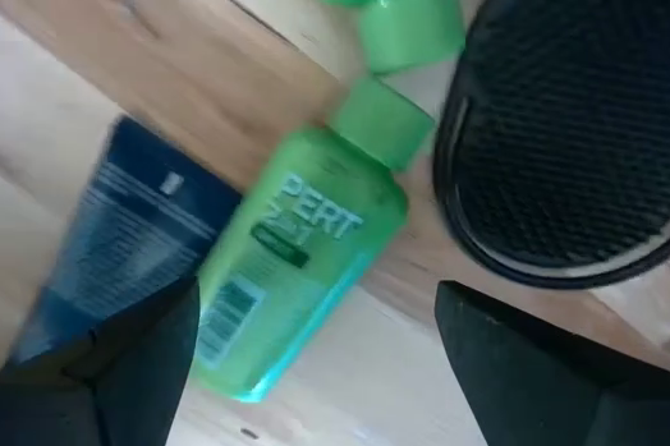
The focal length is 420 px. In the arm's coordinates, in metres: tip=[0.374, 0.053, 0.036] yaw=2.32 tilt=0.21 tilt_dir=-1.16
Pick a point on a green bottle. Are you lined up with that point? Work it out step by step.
Green bottle: pixel (301, 262)
Where the gripper would land: (324, 297)
Error right in the image ~ -0.007 m
Error up in the image ~ 0.010 m
Image right, in the arm's axes = (cos(yaw), sin(yaw)) = (cos(2.32), sin(2.32)) = (-0.681, 0.732)
Image up, in the arm's axes = (-sin(yaw), cos(yaw)) = (-0.732, -0.681)
Move = error right * image right + error up * image up = -0.007 * (-0.681, 0.732) + 0.010 * (-0.732, -0.681) = (-0.003, -0.012) m
New position = tip + move = (0.374, 0.053) + (-0.003, -0.012) = (0.371, 0.041) m
Length of the move = sqrt((-0.003)**2 + (-0.012)**2) = 0.012 m
Lined up (within 0.02 m)? 0.012 < 0.02, so yes
